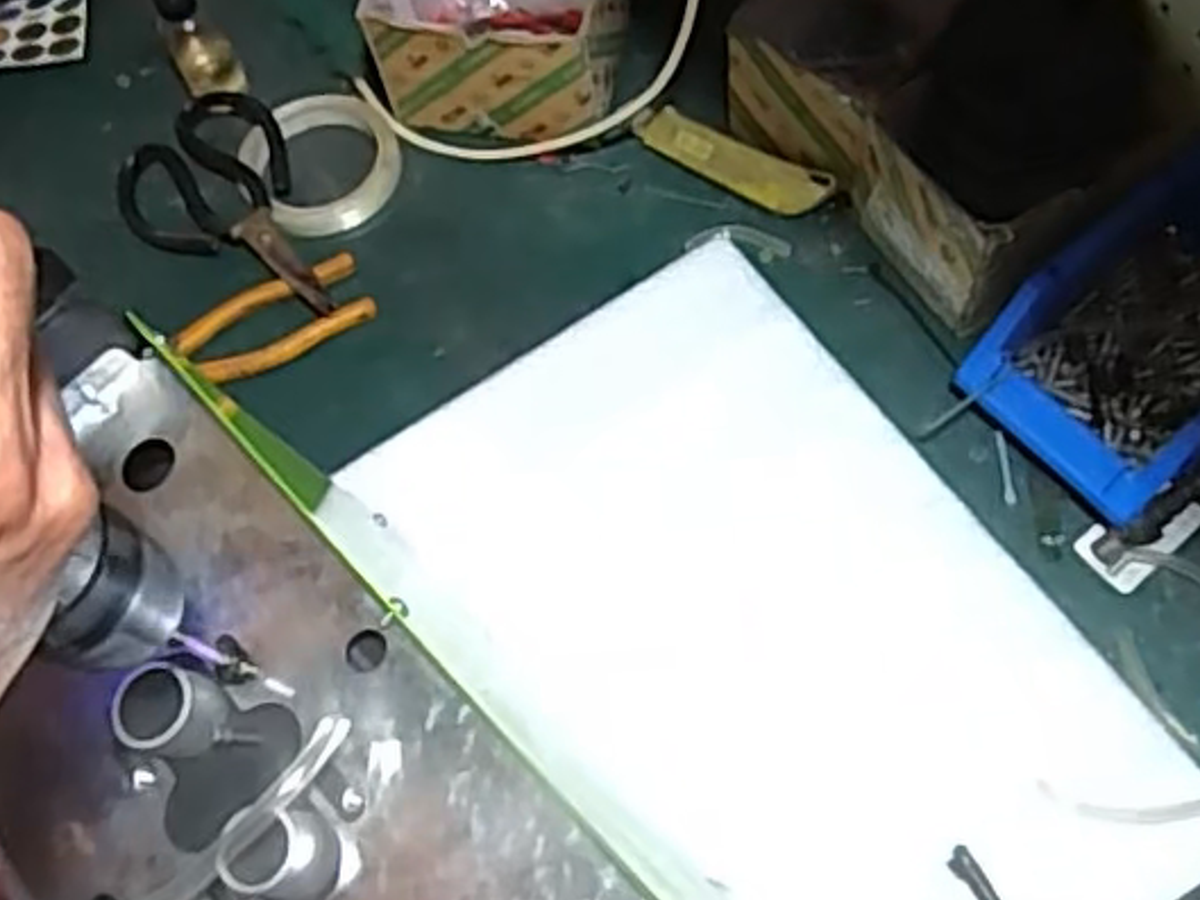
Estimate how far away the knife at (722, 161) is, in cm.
77.4
